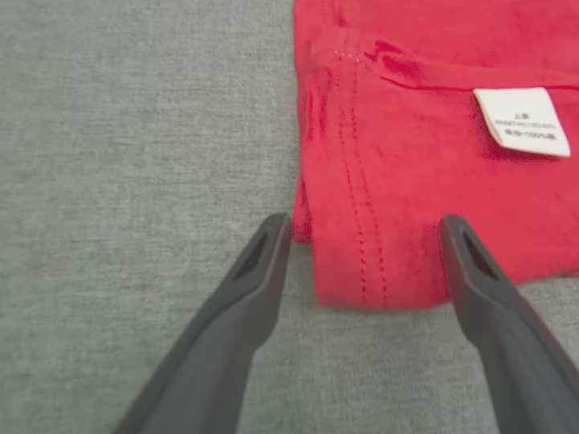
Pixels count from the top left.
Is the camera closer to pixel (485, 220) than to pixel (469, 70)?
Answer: yes
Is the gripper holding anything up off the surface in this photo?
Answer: No, its jaws are open and it isn't holding anything up.
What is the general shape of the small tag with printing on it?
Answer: Roughly rectangular
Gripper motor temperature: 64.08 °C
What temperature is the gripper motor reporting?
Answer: The gripper motor is reporting 64.08 °C.
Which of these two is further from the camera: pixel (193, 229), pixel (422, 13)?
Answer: pixel (422, 13)
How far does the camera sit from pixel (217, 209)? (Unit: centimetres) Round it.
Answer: 13 cm
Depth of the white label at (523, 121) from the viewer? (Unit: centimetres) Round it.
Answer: 12 cm
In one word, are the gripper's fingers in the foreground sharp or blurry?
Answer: Blurry
